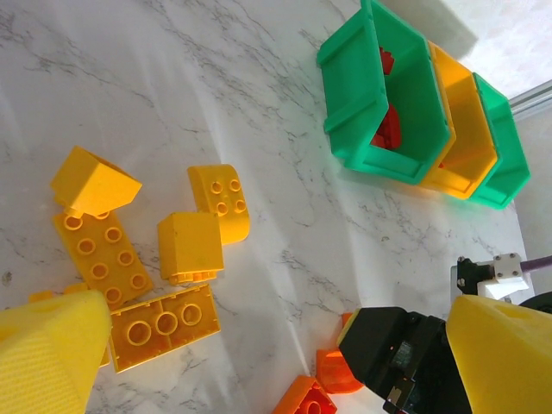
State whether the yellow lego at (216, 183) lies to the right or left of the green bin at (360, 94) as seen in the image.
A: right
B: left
B

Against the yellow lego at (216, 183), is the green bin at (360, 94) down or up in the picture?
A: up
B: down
A

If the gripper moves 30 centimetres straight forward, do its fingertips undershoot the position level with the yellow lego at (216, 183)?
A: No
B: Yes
A

